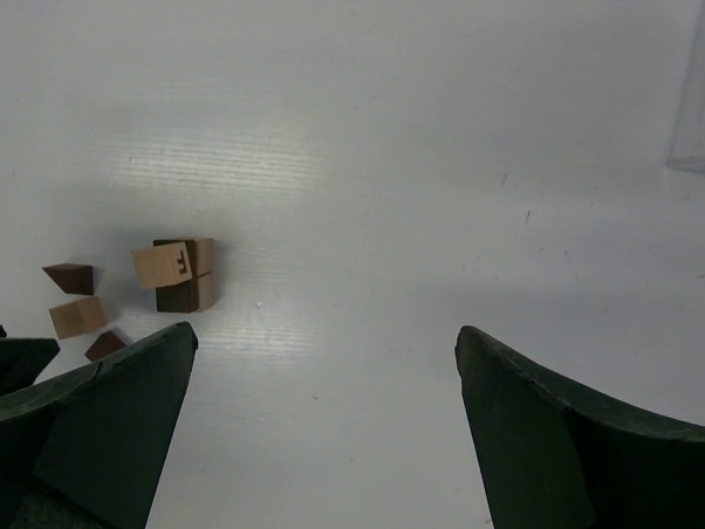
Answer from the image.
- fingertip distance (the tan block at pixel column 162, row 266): 8.9 in.
